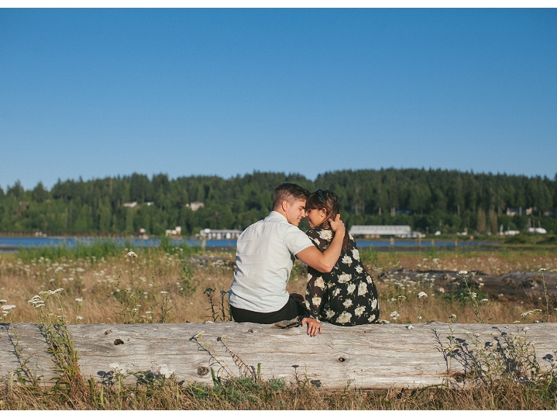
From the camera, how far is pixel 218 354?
11.9ft

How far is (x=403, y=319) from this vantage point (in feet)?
20.7

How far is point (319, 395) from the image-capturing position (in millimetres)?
3496

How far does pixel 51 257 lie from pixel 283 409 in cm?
1183

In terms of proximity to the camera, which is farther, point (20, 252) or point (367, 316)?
point (20, 252)

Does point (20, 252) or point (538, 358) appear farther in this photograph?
point (20, 252)

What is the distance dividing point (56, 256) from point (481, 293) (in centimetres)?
1088

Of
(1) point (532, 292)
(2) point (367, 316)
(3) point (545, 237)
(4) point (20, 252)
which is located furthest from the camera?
(3) point (545, 237)

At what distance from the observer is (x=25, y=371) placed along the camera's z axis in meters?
3.63

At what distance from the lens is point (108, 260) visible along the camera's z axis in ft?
41.5

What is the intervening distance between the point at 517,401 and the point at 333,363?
133cm

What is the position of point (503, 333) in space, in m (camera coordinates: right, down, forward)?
(1.77, 0.98, 3.79)

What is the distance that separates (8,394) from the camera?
138 inches

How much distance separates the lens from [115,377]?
348 centimetres

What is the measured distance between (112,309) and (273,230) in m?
3.86

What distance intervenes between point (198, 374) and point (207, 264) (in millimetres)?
8727

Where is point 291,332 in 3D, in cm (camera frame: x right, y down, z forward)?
(10, 93, 367)

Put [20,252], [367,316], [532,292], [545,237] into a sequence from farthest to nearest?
[545,237] → [20,252] → [532,292] → [367,316]

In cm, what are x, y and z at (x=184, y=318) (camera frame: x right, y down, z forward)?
(-125, 146, 647)

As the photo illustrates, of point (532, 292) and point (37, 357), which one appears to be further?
point (532, 292)

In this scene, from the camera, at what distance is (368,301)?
415 centimetres

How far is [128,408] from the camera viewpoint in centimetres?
342

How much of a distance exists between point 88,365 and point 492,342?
3.08 m
